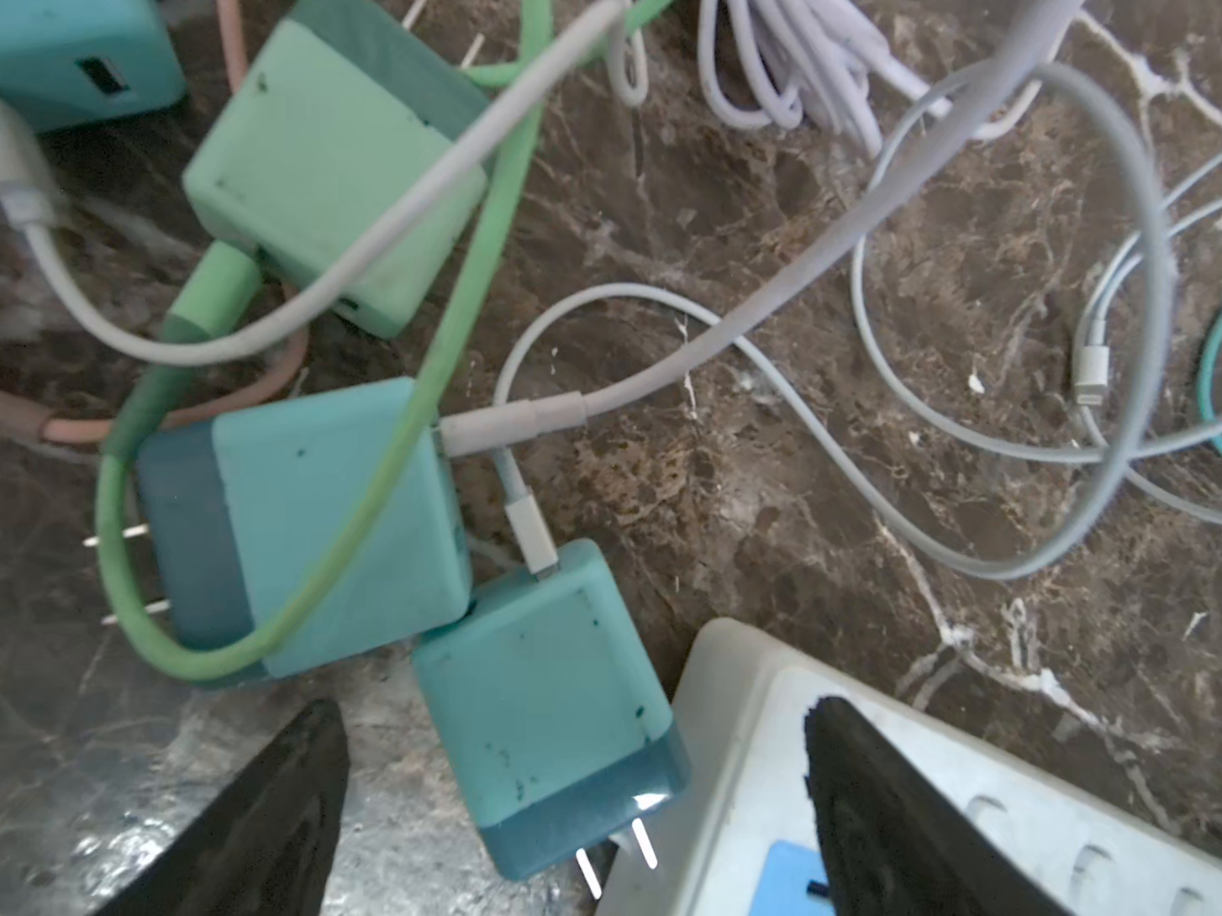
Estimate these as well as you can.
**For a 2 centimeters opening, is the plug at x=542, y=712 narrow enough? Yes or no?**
no

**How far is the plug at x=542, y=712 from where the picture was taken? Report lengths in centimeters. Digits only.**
10.2

